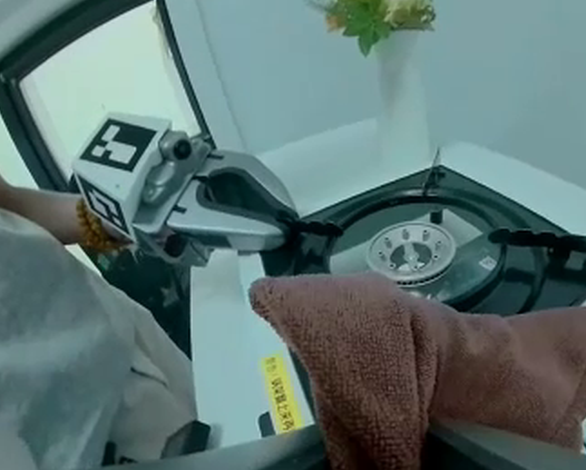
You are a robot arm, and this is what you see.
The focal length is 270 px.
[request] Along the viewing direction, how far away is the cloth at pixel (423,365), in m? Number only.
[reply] 0.072
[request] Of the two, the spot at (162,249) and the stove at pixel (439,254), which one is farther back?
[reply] spot at (162,249)
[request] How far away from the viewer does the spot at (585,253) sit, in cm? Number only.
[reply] 10.9
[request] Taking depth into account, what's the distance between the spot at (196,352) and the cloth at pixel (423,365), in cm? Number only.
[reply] 29.5
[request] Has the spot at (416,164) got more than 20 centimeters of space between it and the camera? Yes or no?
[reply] yes
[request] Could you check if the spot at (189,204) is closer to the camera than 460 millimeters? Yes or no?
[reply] yes
